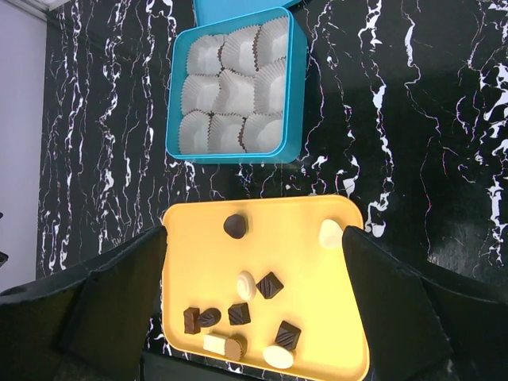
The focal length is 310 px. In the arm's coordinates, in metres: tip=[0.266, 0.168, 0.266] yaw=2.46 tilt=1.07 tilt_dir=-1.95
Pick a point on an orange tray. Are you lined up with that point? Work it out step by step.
Orange tray: at (205, 259)
Spot straight below the gripper: (359, 232)
Error right in the picture ≈ -0.224 m
Error up in the picture ≈ -0.040 m
Picture right, in the arm's axes = (cos(yaw), sin(yaw)) = (cos(2.46), sin(2.46)) = (-0.777, 0.630)
Picture up, in the arm's axes = (-sin(yaw), cos(yaw)) = (-0.630, -0.777)
Move = error right × picture right + error up × picture up = -0.224 × (-0.777, 0.630) + (-0.040) × (-0.630, -0.777) = (0.199, -0.110) m
New position = tip + move = (0.266, 0.168) + (0.199, -0.110) = (0.465, 0.058) m
Length of the move = √(0.199² + (-0.110)²) = 0.227 m
Lined up (within 0.02 m)? 0.227 ≥ 0.02, so no
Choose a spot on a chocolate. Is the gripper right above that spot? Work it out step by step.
Chocolate: at (268, 286)
Spot straight below the gripper: (359, 232)
Error right in the picture ≈ -0.113 m
Error up in the picture ≈ -0.069 m
Picture right, in the arm's axes = (cos(yaw), sin(yaw)) = (cos(2.46), sin(2.46)) = (-0.777, 0.630)
Picture up, in the arm's axes = (-sin(yaw), cos(yaw)) = (-0.630, -0.777)
Move = error right × picture right + error up × picture up = -0.113 × (-0.777, 0.630) + (-0.069) × (-0.630, -0.777) = (0.131, -0.018) m
New position = tip + move = (0.266, 0.168) + (0.131, -0.018) = (0.397, 0.150) m
Length of the move = √(0.131² + (-0.018)²) = 0.132 m
Lined up (within 0.02 m)? 0.132 ≥ 0.02, so no
